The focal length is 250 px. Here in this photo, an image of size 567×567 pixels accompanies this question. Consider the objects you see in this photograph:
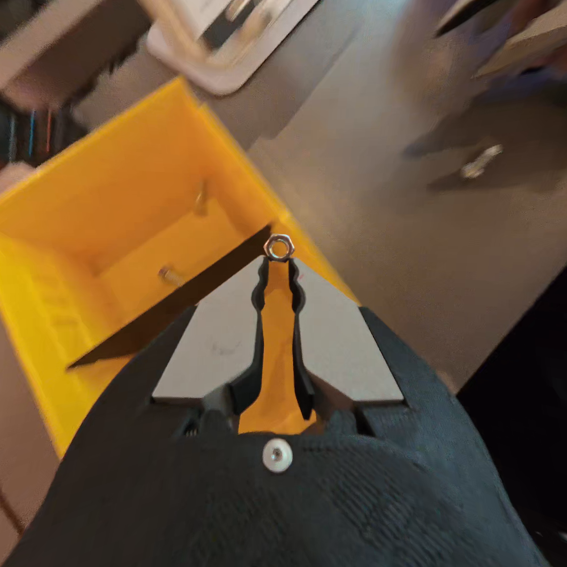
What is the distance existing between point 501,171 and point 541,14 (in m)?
0.128

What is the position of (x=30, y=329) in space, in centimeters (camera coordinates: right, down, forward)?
(-19.2, 3.4, 18.5)

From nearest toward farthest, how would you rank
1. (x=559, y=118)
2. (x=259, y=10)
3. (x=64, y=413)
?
1. (x=64, y=413)
2. (x=259, y=10)
3. (x=559, y=118)

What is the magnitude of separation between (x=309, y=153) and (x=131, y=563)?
33.5cm

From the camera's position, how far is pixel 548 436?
0.297 m

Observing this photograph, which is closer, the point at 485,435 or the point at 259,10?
the point at 259,10

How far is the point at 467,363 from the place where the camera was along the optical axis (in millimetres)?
251

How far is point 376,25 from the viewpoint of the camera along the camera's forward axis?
1.060 feet

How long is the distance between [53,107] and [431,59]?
0.452m

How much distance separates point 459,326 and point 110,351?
336mm

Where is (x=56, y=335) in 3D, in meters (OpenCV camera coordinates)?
(-0.185, 0.041, 0.200)

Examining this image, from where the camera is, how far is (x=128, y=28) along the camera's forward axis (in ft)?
1.145

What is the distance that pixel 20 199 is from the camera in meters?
0.203

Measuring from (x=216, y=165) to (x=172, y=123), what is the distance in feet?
0.166

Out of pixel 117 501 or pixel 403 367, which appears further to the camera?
pixel 403 367

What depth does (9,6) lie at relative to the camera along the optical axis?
3.405ft

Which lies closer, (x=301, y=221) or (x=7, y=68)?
(x=301, y=221)

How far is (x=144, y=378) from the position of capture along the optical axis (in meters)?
0.069

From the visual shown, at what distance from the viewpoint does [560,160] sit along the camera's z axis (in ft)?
0.913

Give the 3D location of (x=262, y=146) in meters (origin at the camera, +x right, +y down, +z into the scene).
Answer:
(-0.026, -0.170, 0.306)

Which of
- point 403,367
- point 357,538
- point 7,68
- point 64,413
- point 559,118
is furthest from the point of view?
point 7,68

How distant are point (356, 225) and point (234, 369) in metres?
0.248

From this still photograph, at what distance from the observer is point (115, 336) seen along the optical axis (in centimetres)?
20.4
